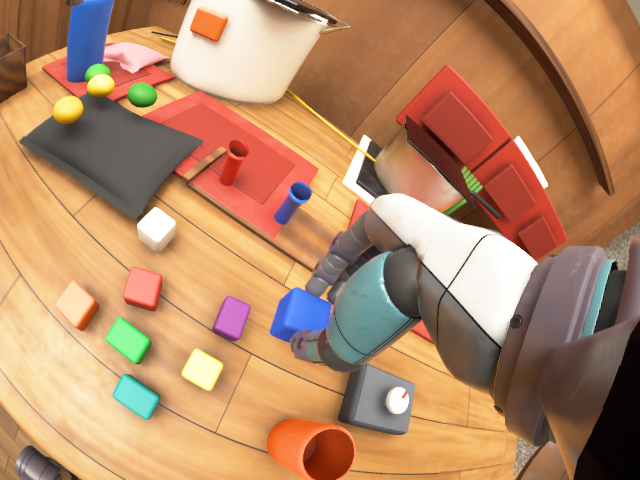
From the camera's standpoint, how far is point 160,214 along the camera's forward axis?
0.924ft

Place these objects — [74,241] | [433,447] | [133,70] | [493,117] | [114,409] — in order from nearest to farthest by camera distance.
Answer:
[114,409]
[74,241]
[433,447]
[133,70]
[493,117]

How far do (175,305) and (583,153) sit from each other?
1.762m

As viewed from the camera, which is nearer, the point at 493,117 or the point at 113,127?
the point at 113,127

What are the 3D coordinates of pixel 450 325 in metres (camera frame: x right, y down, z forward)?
(0.041, 0.027, 0.067)

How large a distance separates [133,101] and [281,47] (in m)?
0.368

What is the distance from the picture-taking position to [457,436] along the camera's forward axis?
383 mm

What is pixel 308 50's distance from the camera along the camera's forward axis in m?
0.548

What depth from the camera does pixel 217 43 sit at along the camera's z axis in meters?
0.410

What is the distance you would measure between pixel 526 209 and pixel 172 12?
213.7 centimetres

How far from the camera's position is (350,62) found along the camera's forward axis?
91.9 cm

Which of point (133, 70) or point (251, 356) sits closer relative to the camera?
point (251, 356)

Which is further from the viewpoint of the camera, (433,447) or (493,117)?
(493,117)

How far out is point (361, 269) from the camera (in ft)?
0.356

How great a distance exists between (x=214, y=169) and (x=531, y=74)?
1329 millimetres

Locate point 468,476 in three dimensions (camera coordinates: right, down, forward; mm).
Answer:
(369, 588, 326)

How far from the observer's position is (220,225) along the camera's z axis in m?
0.370

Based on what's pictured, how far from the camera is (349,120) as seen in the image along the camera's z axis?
112.3 centimetres

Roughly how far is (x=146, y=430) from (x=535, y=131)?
1598 millimetres

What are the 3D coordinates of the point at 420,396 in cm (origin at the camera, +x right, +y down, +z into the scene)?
(20.2, 31.4, 39.7)

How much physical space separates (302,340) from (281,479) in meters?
0.250

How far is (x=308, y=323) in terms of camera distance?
201 millimetres

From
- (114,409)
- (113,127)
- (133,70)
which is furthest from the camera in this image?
(133,70)
